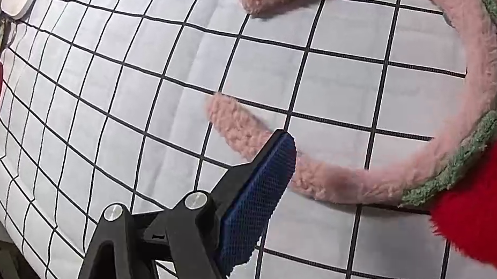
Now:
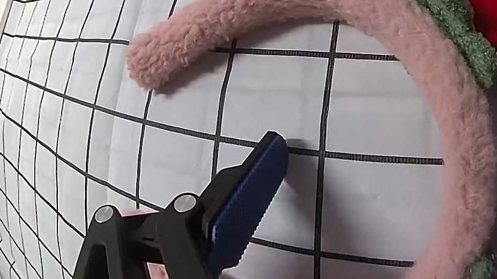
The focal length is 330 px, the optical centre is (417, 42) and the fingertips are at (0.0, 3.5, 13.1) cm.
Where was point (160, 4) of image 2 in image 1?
out of view
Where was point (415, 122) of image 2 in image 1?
[448, 51]
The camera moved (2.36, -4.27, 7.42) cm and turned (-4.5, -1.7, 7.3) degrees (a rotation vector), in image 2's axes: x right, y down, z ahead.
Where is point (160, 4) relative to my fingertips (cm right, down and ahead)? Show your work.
Same point in image 1: out of view, so can't triangulate
Depth by eye ≈ 13.7 cm
Right of the camera ≈ -13.8 cm
Down from the camera ≈ -2.1 cm
Offset = (right, down, depth) - fingertips = (-13.8, -2.1, 13.7) - (0.0, 3.5, 13.1) = (-13.8, -5.6, 0.6) cm
Would the fingertips close on that exact spot? no
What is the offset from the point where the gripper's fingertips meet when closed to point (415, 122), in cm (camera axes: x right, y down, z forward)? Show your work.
Same point in image 1: (448, 51)
Lens distortion: small
Corrected for the turn = (448, 51) rotated by (4.5, 1.7, -7.3) degrees = (457, 20)
Disparity in y = 20 - 122 = -102 px
Pixels from centre = 20 - 42 = -22 px
Depth = (focal length × move down - pixels from centre × move ahead) / disparity = (330 × (-4.27) - (-22) × 7.42) / (-102) = (-1409.1 - (-163.24)) / (-102) = -1245.86 / (-102) = 12.2 cm
Right of the camera = (x - centre x) × depth / focal length = (415 - 417) × 12.2 / 330 = -0.1 cm
Down from the camera = (y - centre y) × depth / focal length = (122 - 42) × 12.2 / 330 = 3.0 cm
Offset = (right, down, depth) - fingertips = (-0.1, 3.0, 12.2) - (0.0, 3.5, 13.1) = (-0.1, -0.5, -0.9) cm
Would the fingertips close on that exact spot? yes
